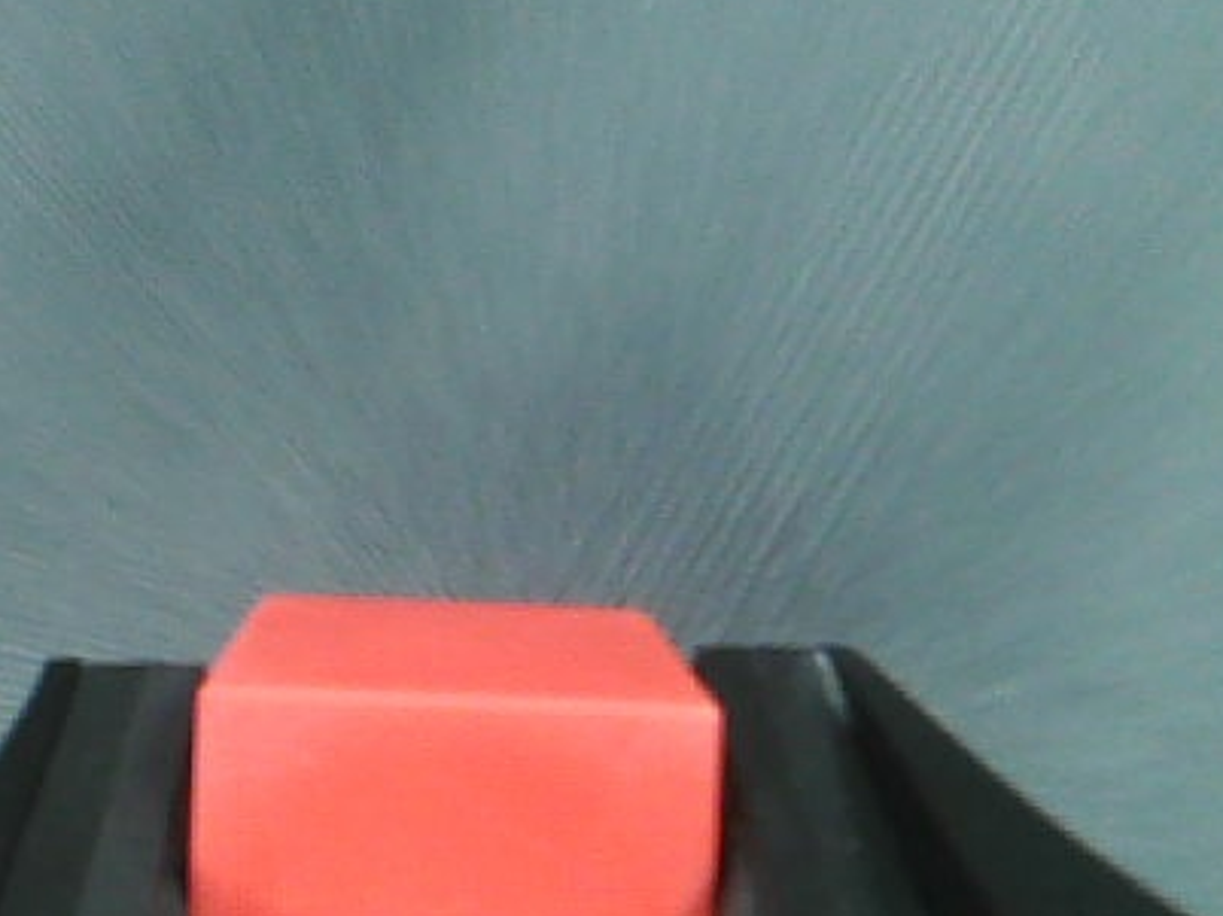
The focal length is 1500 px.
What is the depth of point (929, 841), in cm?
8.6
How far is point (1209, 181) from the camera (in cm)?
17.9
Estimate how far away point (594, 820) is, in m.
0.095
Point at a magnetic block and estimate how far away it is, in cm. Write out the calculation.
Location: (454, 823)
Edge pixels: (193, 861), (713, 875)
Size in the image = √((713 − 193)² + (875 − 861)²) = 520 px
True size ≈ 3.3 cm
Distance = focal length × true size / size in the image = 1500 × 3.3 / 520 = 9.5 cm
